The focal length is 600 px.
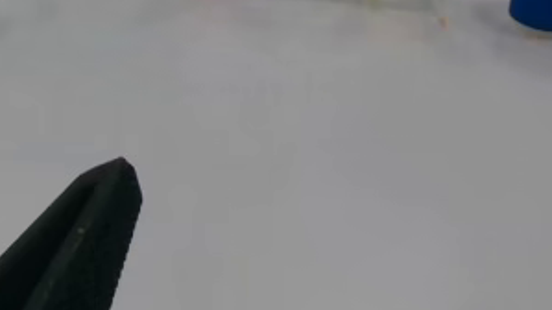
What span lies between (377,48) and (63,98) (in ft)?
0.82

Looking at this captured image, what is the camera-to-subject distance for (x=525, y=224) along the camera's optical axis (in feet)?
1.13

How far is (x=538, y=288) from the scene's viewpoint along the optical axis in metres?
0.30

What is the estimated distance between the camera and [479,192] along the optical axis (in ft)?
1.20

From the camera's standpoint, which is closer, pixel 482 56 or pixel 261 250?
pixel 261 250

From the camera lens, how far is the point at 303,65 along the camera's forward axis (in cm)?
48.2

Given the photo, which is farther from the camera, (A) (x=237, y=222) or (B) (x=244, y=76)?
(B) (x=244, y=76)

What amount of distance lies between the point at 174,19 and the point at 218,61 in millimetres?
81

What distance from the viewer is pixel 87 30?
1.667 feet

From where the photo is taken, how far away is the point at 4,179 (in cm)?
35.5

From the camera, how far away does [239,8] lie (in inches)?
21.89

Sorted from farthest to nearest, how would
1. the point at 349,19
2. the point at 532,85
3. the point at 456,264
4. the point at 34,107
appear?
the point at 349,19, the point at 532,85, the point at 34,107, the point at 456,264

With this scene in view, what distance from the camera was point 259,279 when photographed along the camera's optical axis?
0.30 m

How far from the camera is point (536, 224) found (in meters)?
0.34

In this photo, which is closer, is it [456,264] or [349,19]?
[456,264]

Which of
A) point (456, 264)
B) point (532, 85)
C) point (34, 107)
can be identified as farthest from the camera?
point (532, 85)

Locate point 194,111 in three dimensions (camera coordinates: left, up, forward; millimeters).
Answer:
(54, 29, 420)

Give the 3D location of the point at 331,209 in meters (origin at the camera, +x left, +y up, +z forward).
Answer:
(-0.033, -0.032, 0.347)

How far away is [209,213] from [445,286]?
0.445 feet

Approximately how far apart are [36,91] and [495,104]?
33.2 centimetres

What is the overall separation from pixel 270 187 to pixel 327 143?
0.06m

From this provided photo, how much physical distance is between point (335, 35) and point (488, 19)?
163mm

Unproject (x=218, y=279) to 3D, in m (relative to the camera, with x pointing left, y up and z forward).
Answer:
(0.028, -0.063, 0.301)
